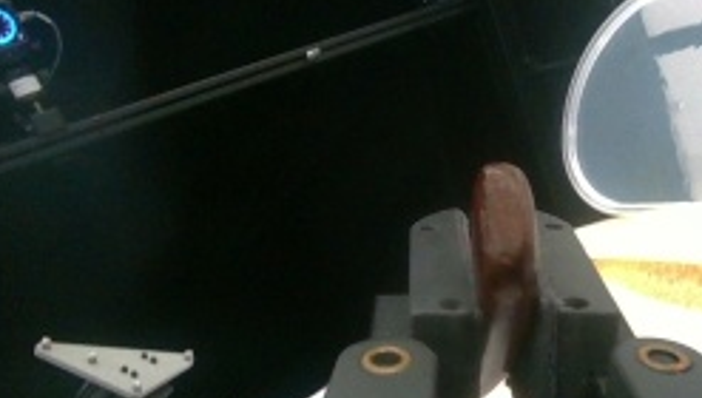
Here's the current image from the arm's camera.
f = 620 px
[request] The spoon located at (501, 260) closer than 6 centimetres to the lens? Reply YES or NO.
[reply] NO
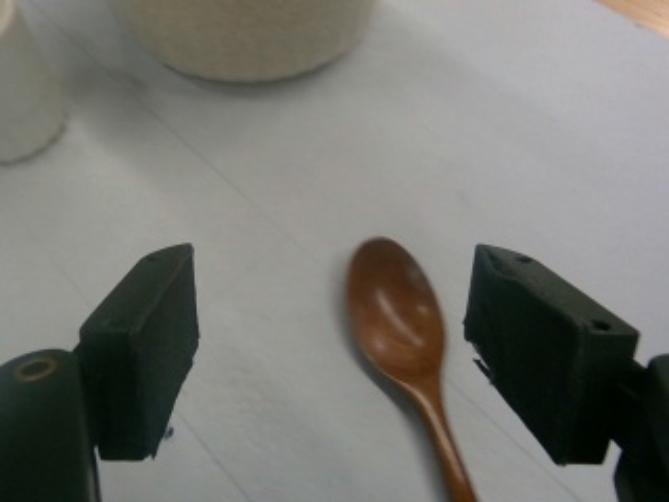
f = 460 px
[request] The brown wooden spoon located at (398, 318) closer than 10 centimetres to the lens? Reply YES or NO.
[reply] NO
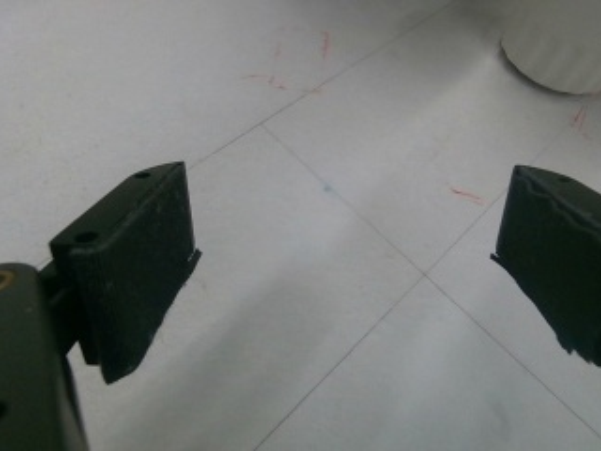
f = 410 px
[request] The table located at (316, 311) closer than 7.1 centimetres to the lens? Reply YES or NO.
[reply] NO
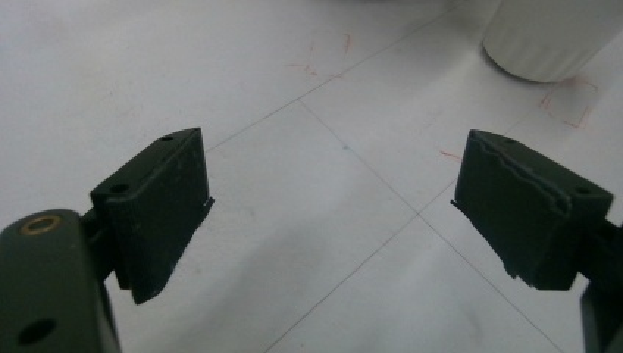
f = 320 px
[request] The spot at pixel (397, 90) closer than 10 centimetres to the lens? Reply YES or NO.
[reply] NO
